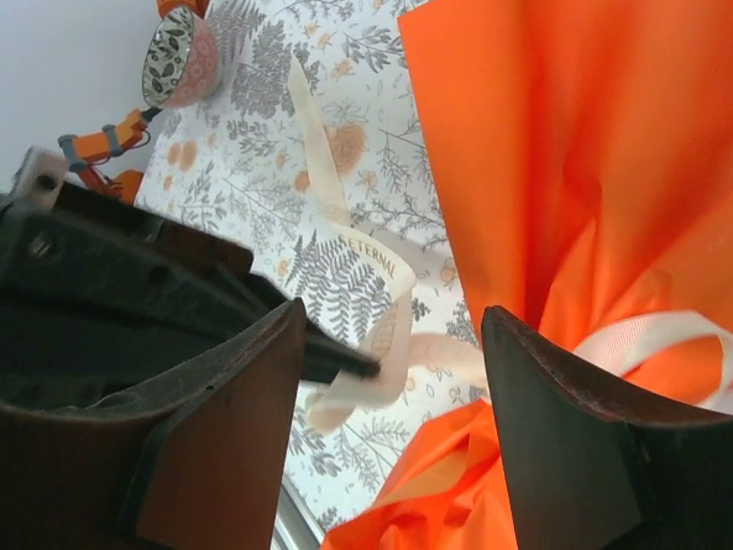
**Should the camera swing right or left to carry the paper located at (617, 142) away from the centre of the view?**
left

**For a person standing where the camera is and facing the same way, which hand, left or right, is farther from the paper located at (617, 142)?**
left

